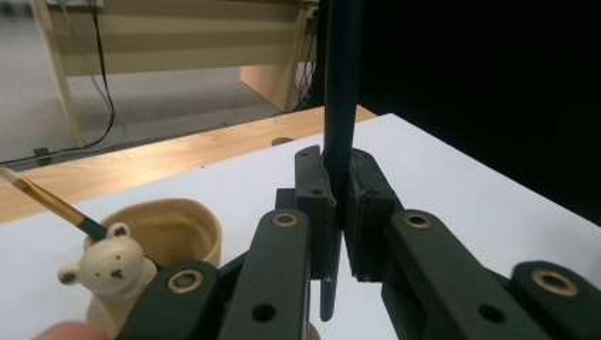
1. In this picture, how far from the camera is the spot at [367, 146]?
About 48.3 cm.
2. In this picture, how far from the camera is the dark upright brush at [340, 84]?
About 8.1 cm.
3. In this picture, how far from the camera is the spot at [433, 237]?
About 6.8 cm.
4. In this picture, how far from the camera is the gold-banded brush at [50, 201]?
About 15.8 cm.
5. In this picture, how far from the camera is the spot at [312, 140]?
About 46.5 cm.
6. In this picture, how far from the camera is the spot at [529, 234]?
About 38.0 cm.
